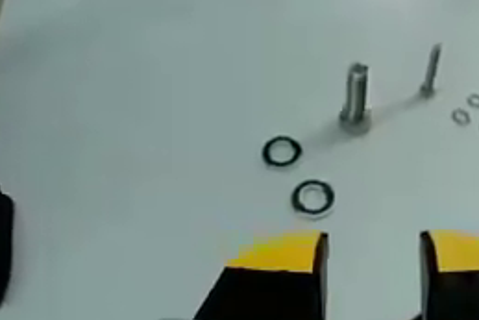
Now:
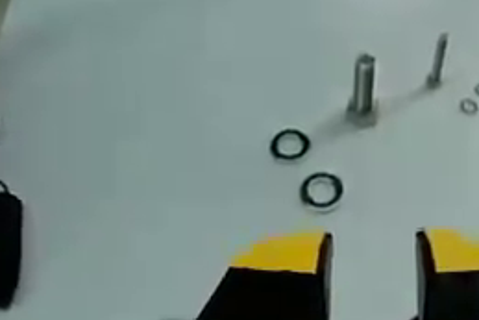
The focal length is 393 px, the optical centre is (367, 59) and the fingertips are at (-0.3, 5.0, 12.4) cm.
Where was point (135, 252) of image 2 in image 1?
[126, 254]
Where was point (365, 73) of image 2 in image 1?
[358, 82]
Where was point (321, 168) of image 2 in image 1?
[313, 176]
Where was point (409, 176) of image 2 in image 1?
[401, 184]
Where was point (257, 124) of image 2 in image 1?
[249, 131]
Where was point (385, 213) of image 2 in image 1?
[379, 219]
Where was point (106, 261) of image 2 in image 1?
[97, 263]
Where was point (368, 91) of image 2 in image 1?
[361, 100]
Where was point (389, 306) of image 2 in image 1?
[389, 306]
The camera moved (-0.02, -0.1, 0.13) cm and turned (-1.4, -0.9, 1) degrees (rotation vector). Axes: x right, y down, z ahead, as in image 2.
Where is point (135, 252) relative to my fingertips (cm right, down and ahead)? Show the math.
Match in image 1: (126, 254)
Lens distortion: too large to triangulate
Estimated depth ≈ 24.3 cm
Right of the camera ≈ -18.3 cm
Down from the camera ≈ 15.3 cm
From the fingertips = (right, down, depth) − fingertips = (-18.3, 15.3, 24.3) − (-0.3, 5.0, 12.4) = (-18.0, 10.3, 11.9) cm
Between the fingers? no
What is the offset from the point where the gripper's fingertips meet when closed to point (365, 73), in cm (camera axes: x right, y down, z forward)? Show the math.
Match in image 1: (358, 82)
Lens distortion: small
With the camera's turn undone = (358, 82) rotated by (1.4, 0.9, -1) degrees = (364, 72)
Disparity in x = 364 − 365 = -1 px, too small to triangulate
Estimated depth ≈ 32.8 cm
Right of the camera = (x − centre x) × depth ÷ focal length = (365 − 367) × 32.8 ÷ 393 = -0.2 cm
Down from the camera = (y − centre y) × depth ÷ focal length = (73 − 59) × 32.8 ÷ 393 = 1.2 cm
From the fingertips = (right, down, depth) − fingertips = (-0.2, 1.2, 32.8) − (-0.3, 5.0, 12.4) = (0.1, -3.8, 20.4) cm
Between the fingers? no
